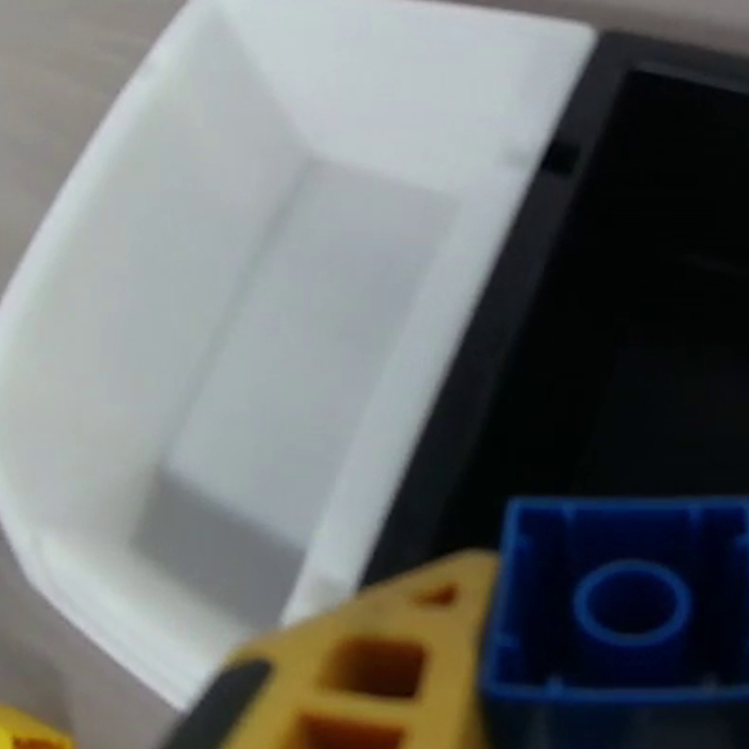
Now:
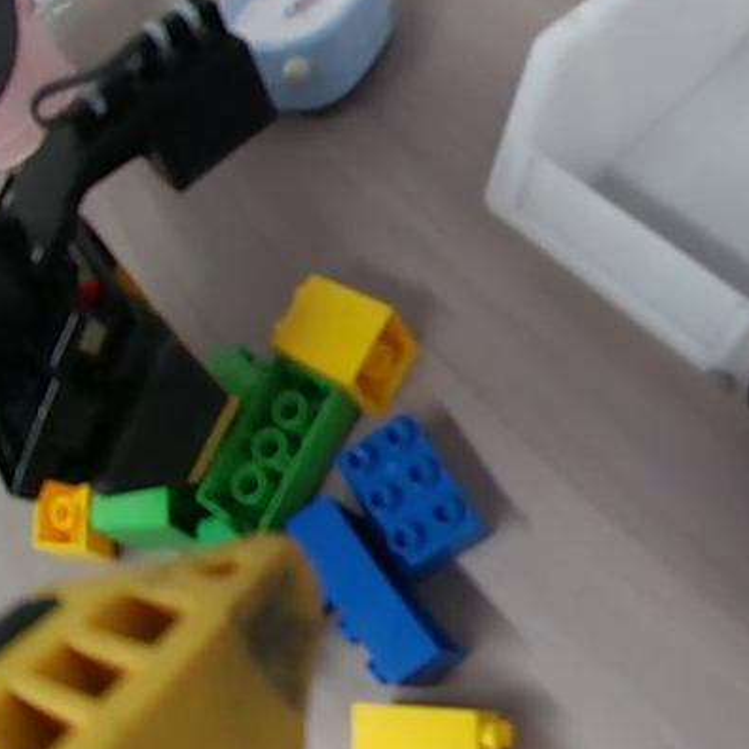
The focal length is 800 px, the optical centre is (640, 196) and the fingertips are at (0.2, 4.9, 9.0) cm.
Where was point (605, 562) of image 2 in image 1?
out of view
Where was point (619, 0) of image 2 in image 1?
[35, 284]
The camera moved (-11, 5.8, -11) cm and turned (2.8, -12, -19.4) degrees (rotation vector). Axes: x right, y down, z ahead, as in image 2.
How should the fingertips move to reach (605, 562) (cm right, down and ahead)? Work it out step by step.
Match in image 1: out of view, so can't triangulate
Depth by eye ≈ 23.8 cm
Right of the camera ≈ -1.1 cm
Down from the camera ≈ 11.8 cm
Offset = (right, down, depth) − fingertips = (-1.1, 11.8, 23.8) − (0.2, 4.9, 9.0) = (-1.3, 6.9, 14.8) cm
Between the fingers? no
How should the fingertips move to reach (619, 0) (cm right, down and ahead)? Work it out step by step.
Match in image 1: (35, 284)
Lens distortion: too large to triangulate
Depth by eye ≈ 28.1 cm
Right of the camera = (x − centre x) × depth ÷ focal length = (619 − 640) × 28.1 ÷ 800 = -0.7 cm
Down from the camera = (y − centre y) × depth ÷ focal length = (0 − 196) × 28.1 ÷ 800 = -6.9 cm
Offset = (right, down, depth) − fingertips = (-0.7, -6.9, 28.1) − (0.2, 4.9, 9.0) = (-0.9, -11.8, 19.1) cm
Between the fingers? no
